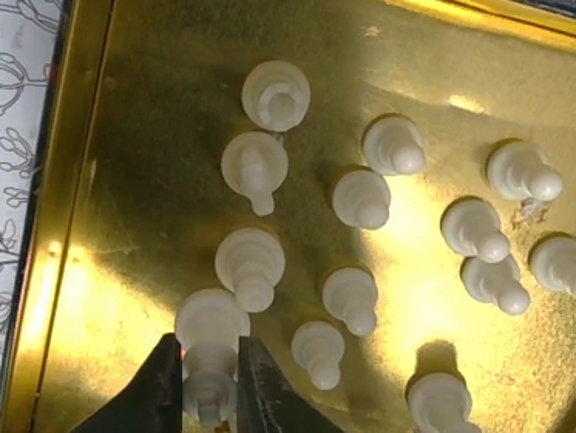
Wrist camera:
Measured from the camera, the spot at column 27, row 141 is 18.5 centimetres away.
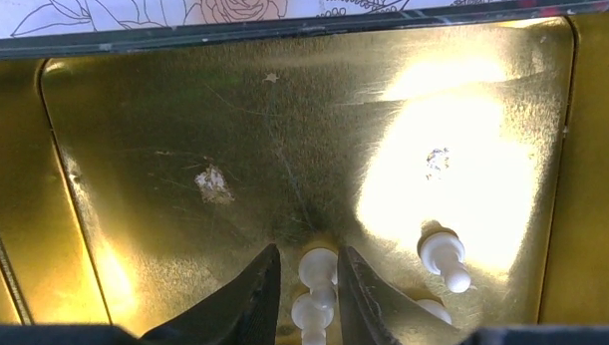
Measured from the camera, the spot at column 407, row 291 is 16.1 centimetres away.
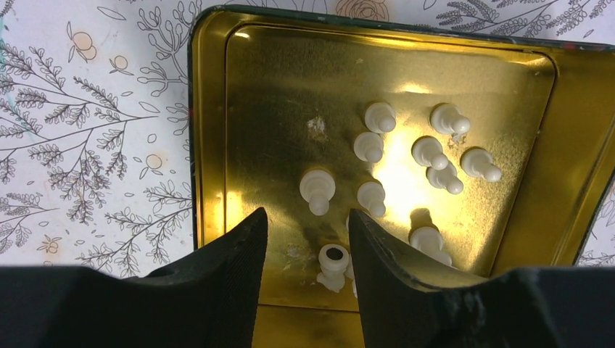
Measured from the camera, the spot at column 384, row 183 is 17.9 centimetres away.
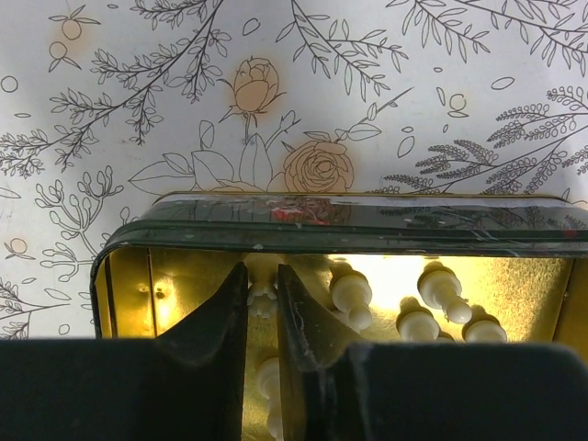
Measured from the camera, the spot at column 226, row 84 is 14.2 centimetres away.
